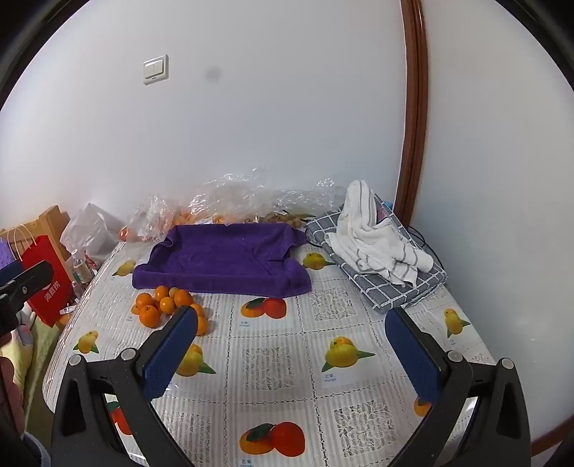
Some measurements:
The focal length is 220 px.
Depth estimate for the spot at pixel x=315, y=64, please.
47.0 centimeters

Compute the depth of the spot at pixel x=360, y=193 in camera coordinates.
48.6 centimeters

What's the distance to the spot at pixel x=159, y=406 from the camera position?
21.4 centimeters

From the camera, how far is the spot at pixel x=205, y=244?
55.2 centimeters

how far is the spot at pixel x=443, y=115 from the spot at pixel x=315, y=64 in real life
39.0 centimeters

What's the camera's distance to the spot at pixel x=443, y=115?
43.2 centimeters

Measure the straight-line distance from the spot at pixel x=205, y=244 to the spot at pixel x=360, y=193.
41.1 centimeters

